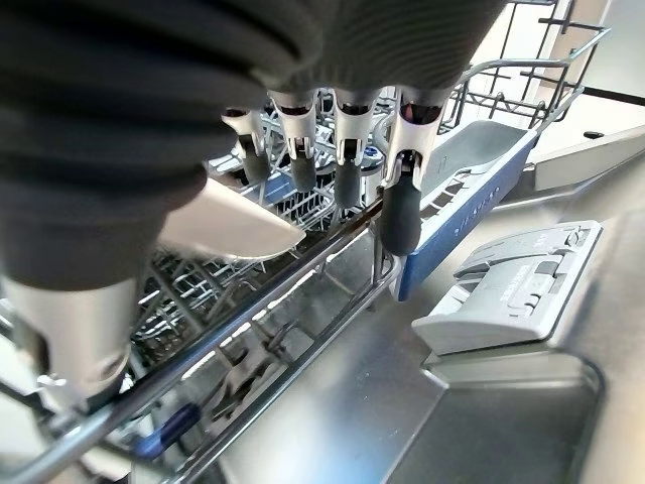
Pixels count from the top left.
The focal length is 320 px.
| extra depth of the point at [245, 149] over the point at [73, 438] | 7.9 cm |
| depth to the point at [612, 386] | 10.9 cm |
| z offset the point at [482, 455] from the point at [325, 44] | 7.3 cm |
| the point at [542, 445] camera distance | 12.5 cm |
